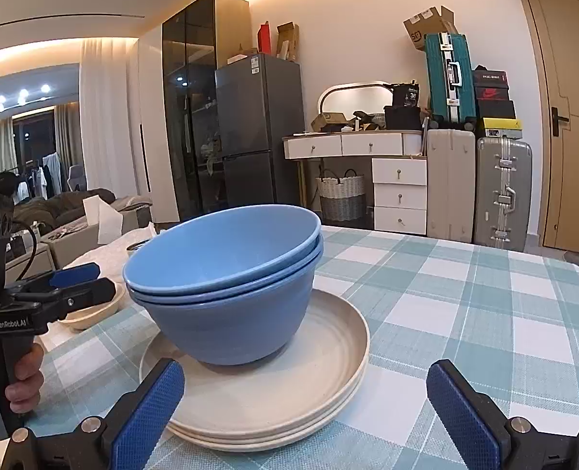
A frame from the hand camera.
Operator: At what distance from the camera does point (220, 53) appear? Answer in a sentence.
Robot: Along the camera's viewing axis, point (220, 53) is 253.3 cm out.
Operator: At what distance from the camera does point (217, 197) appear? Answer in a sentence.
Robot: Along the camera's viewing axis, point (217, 197) is 311.7 cm out.
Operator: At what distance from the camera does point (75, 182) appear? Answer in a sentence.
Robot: Along the camera's viewing axis, point (75, 182) is 378.3 cm out.
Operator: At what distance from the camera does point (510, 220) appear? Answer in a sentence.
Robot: Along the camera's viewing axis, point (510, 220) is 154.4 cm out.
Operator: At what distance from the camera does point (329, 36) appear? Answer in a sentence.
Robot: Along the camera's viewing axis, point (329, 36) is 236.8 cm out.
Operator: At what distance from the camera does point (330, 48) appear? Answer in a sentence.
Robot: Along the camera's viewing axis, point (330, 48) is 240.9 cm out.
